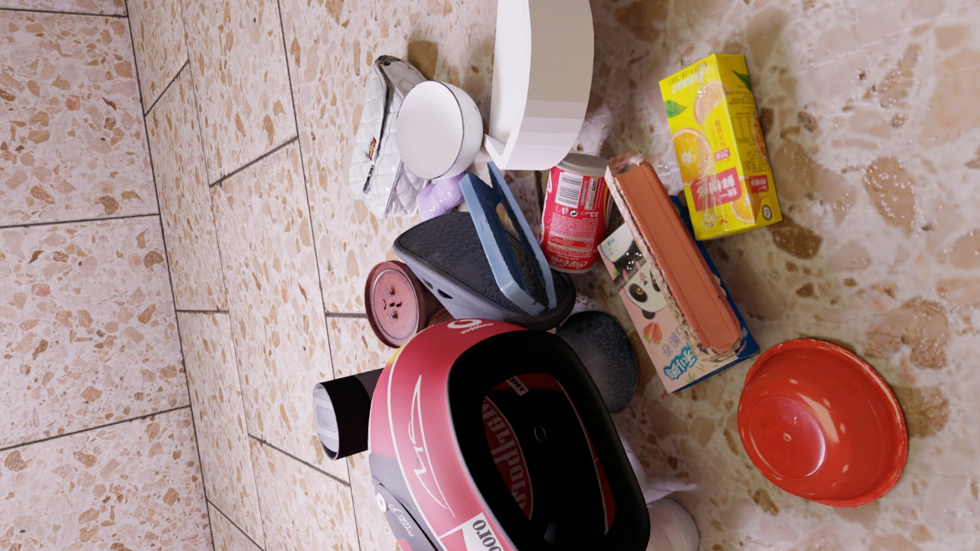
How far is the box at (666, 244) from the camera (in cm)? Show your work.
Edges: (622, 156), (727, 358)
Actual span ≈ 18.5 cm
Span in pixels = sqrt((727 - 622)^2 + (358 - 156)^2) = 228 px
Focal length ≈ 700 px
Depth = focal length * actual span / span in pixels = 700 * 18.5 / 228 = 56.8 cm
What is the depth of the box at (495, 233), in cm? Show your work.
Edges: (470, 173), (540, 313)
Actual span ≈ 16.4 cm
Span in pixels = sqrt((540 - 470)^2 + (313 - 173)^2) = 157 px
Depth = focal length * actual span / span in pixels = 700 * 16.4 / 157 = 73.1 cm
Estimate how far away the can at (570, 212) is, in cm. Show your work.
Edges: (583, 153), (567, 273)
Actual span ≈ 11.6 cm
Span in pixels = sqrt((583 - 567)^2 + (273 - 153)^2) = 121 px
Depth = focal length * actual span / span in pixels = 700 * 11.6 / 121 = 67.1 cm
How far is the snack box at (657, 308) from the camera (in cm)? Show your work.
Edges: (623, 223), (701, 381)
Actual span ≈ 15.4 cm
Span in pixels = sqrt((701 - 623)^2 + (381 - 223)^2) = 176 px
Depth = focal length * actual span / span in pixels = 700 * 15.4 / 176 = 61.2 cm
